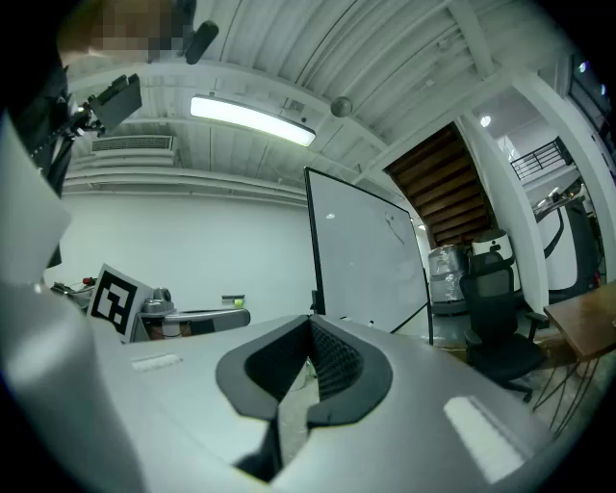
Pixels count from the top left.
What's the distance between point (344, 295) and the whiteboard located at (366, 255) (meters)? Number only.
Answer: 0.26
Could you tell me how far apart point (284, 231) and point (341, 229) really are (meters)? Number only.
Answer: 1.88
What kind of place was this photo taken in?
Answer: An indoor workshop or office
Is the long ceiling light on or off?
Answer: The long ceiling light is on.
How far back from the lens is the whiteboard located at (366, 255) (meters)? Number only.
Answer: 0.72
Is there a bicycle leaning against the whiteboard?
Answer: No, there is no bicycle leaning against the whiteboard.
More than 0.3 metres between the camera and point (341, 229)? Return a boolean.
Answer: true
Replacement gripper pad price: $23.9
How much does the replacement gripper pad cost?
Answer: The replacement gripper pad costs $23.9.
